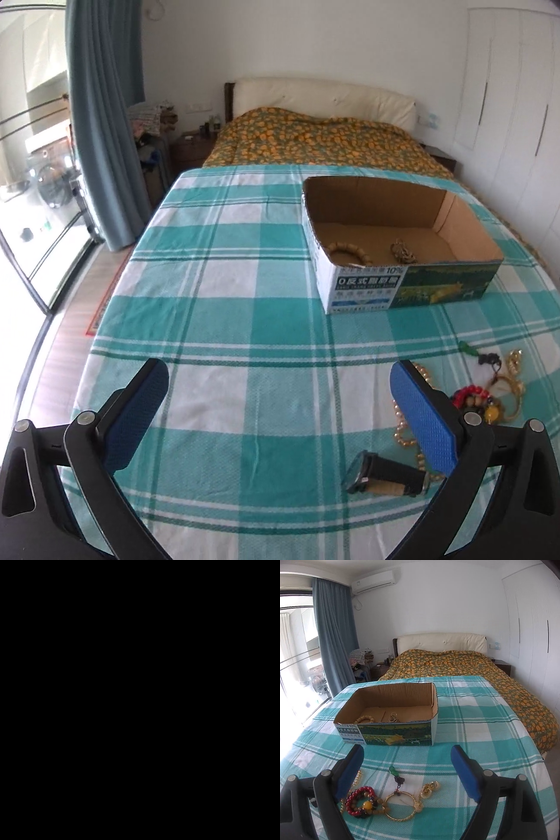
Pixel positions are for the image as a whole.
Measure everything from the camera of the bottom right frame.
Is the camera closer to the green pendant near (393, 770) than to the orange floral quilt near (463, 663)?
a) No b) Yes
b)
please estimate depth for the cloth-covered table near (484, 732)
a) 0.59m b) 0.34m
b)
Which sits further from the lens, the open cardboard box near (387, 734) or the blue curtain near (334, 635)?
a) the blue curtain b) the open cardboard box
a)
I'd like the distance from the camera to pixel (380, 669).
a) 1.25m b) 0.65m c) 2.41m
c)
Where along the depth axis is pixel (443, 609), counting from the camera?
a) 6.74m b) 1.99m c) 2.99m d) 4.49m
b)
Report the point-to-point distance between pixel (386, 640) and the cloth-covered table near (484, 732).
a) 2.51m b) 3.58m
a)
